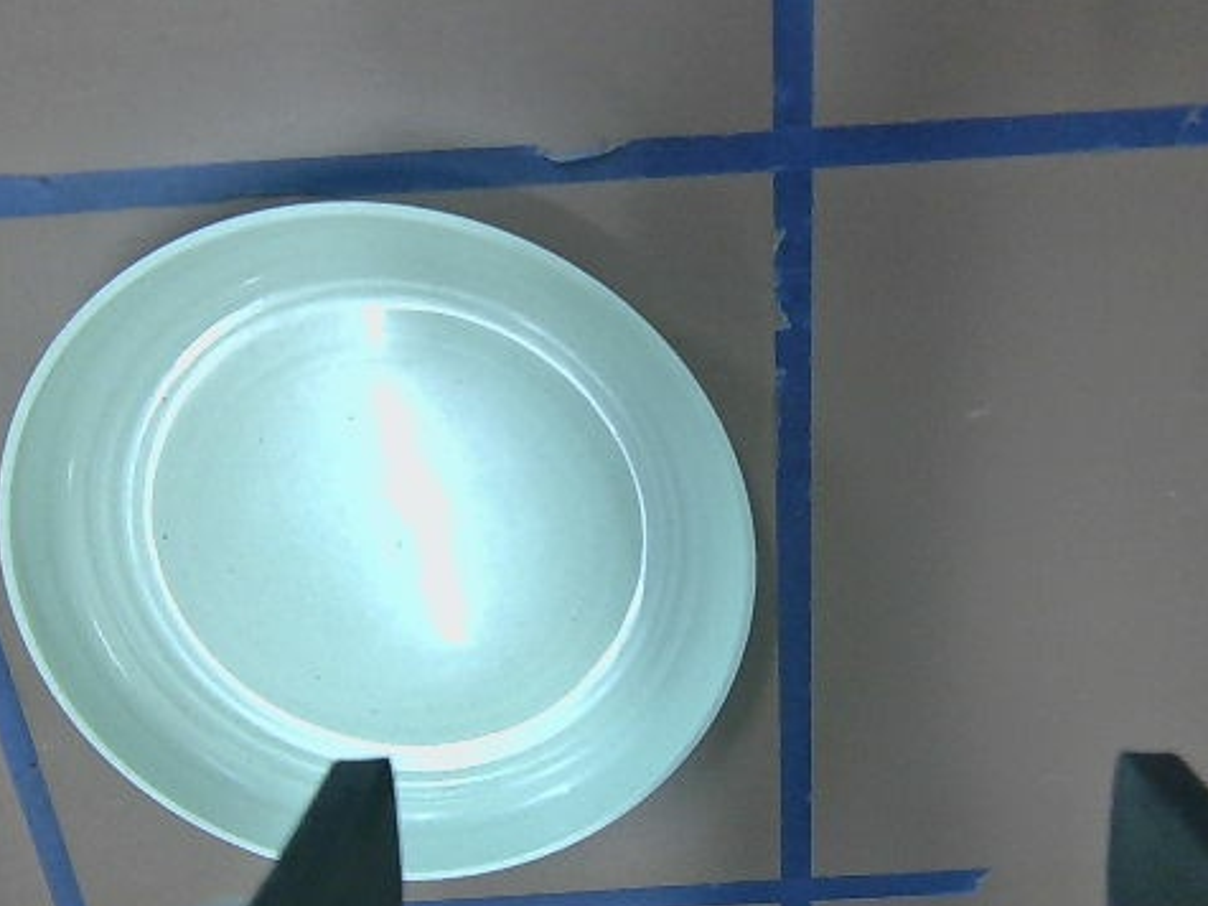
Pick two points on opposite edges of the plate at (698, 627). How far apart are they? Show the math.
Actual size ≈ 19.4 cm
Edge pixels: (2, 472), (754, 602)
Size in the image = sqrt((754 - 2)^2 + (602 - 472)^2) = 763 px
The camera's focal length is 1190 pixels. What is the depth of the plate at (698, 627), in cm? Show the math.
Depth = focal length * actual size / size in the image = 1190 * 19.4 / 763 = 30.3 cm
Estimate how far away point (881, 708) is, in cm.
36.2
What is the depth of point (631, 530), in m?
0.33
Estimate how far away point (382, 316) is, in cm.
30.3
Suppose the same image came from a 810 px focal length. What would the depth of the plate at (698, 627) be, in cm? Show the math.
Depth = focal length * actual size / size in the image = 810 * 19.4 / 763 = 20.6 cm
